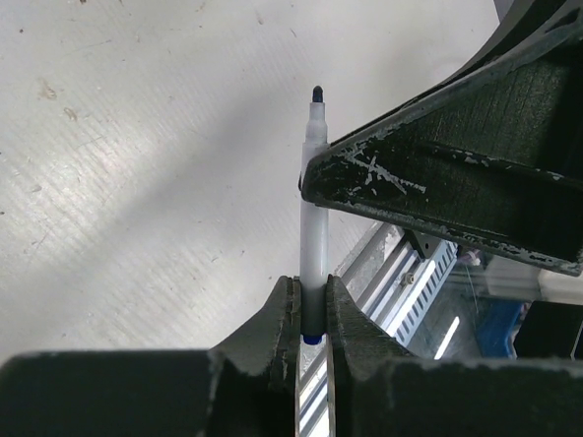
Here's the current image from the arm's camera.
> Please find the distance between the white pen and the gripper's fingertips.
3.4 centimetres
